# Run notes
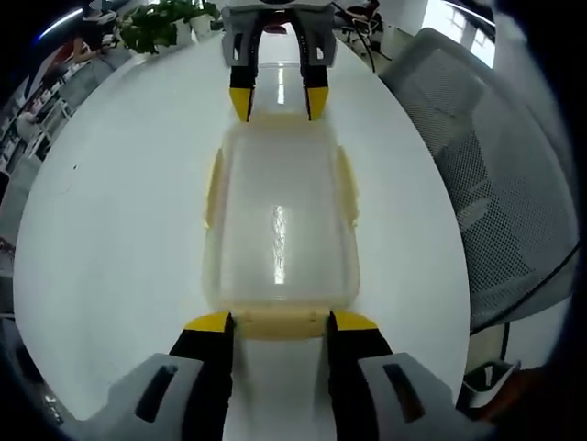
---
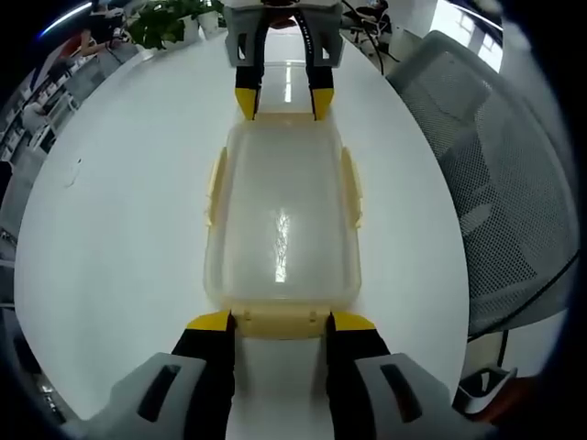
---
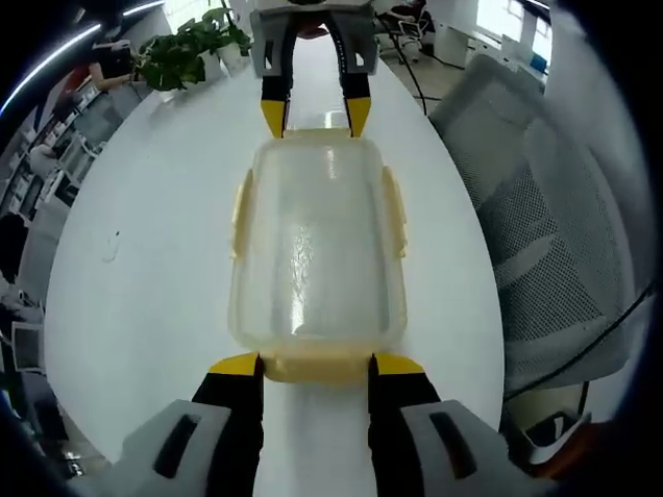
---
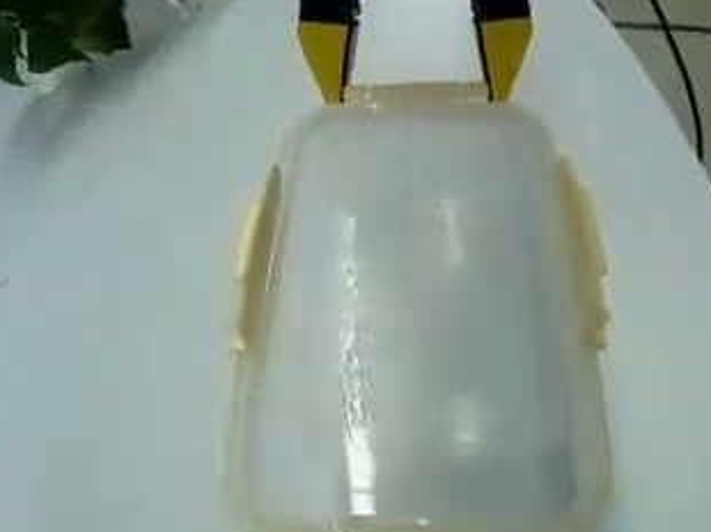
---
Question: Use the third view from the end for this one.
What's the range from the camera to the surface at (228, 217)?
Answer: Looks like 138 millimetres.

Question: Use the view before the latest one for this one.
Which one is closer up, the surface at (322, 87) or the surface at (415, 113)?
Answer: The surface at (415, 113) sits closer.

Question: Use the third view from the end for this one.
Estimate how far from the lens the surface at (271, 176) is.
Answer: That's 151 millimetres.

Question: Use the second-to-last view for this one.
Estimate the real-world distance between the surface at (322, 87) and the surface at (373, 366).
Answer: The distance is about 494 millimetres.

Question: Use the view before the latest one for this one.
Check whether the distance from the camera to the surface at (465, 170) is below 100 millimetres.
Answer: no

